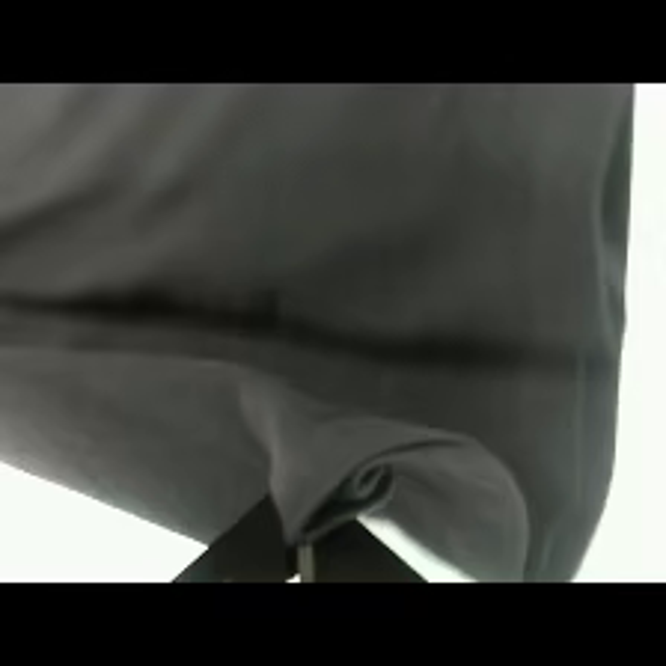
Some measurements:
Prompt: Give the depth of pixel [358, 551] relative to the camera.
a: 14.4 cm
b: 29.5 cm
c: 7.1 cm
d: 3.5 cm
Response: a

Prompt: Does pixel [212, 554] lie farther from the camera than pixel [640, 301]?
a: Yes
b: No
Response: b

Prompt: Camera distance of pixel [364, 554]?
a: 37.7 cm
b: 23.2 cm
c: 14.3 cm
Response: c

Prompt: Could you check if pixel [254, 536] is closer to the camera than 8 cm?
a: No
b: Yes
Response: a

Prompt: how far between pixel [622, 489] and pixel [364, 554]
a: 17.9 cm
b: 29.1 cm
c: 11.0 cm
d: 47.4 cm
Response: c

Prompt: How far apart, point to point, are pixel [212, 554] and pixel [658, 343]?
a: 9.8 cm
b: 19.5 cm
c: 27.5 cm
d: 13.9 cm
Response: d

